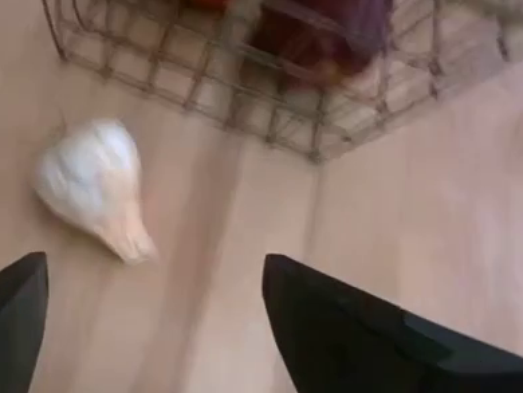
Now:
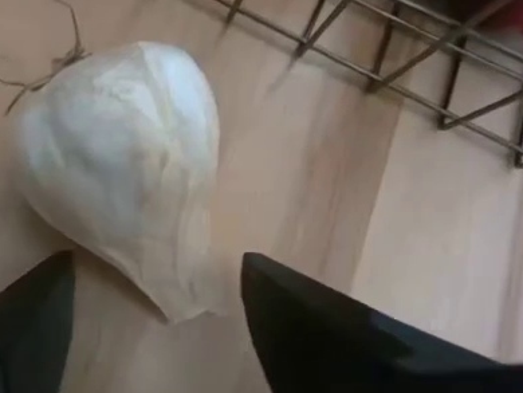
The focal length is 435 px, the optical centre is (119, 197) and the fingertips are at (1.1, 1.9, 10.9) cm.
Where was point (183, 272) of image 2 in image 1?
[129, 233]
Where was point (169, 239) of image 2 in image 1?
[121, 216]
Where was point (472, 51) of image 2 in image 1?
[281, 102]
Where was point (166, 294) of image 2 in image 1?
[122, 245]
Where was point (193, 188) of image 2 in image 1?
[128, 191]
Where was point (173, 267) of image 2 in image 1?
[124, 230]
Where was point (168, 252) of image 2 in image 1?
[121, 223]
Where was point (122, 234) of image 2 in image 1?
[98, 215]
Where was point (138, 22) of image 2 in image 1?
[92, 100]
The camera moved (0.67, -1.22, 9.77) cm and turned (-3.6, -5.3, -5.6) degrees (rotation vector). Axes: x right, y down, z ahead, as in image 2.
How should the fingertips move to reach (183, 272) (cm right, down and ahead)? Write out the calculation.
In image 1: (129, 233)
Lens distortion: small
Without the rotation = (129, 233) rotated by (3.6, 5.3, 5.6) degrees = (167, 209)
Parallax in y = 209 - 272 = -63 px
Pixels from centre = 209 - 197 = 12 px
Depth = (focal length * move down - pixels from centre * move ahead) / parallax = (435 * (-1.22) - 12 * 9.77) / (-63) = (-530.7 - 117.24) / (-63) = -647.94 / (-63) = 10.3 cm
Right of the camera = (x - centre x) * depth / focal length = (183 - 119) * 10.3 / 435 = 1.5 cm
Down from the camera = (y - centre y) * depth / focal length = (272 - 197) * 10.3 / 435 = 1.8 cm
Offset = (right, down, depth) - fingertips = (1.5, 1.8, 10.3) - (1.1, 1.9, 10.9) = (0.4, -0.1, -0.6) cm
Would closing now pinch that exact spot? yes
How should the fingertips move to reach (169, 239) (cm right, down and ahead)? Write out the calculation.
In image 1: (121, 216)
Lens distortion: small
Without the rotation = (121, 216) rotated by (3.6, 5.3, 5.6) degrees = (161, 191)
Parallax in y = 191 - 239 = -48 px
Pixels from centre = 191 - 197 = -6 px
Depth = (focal length * move down - pixels from centre * move ahead) / parallax = (435 * (-1.22) - (-6) * 9.77) / (-48) = (-530.7 - (-58.62)) / (-48) = -472.08 / (-48) = 9.8 cm
Right of the camera = (x - centre x) * depth / focal length = (169 - 119) * 9.8 / 435 = 1.1 cm
Down from the camera = (y - centre y) * depth / focal length = (239 - 197) * 9.8 / 435 = 0.9 cm
Offset = (right, down, depth) - fingertips = (1.1, 0.9, 9.8) - (1.1, 1.9, 10.9) = (0.0, -1.0, -1.1) cm
Would closing now pinch that exact spot? maybe
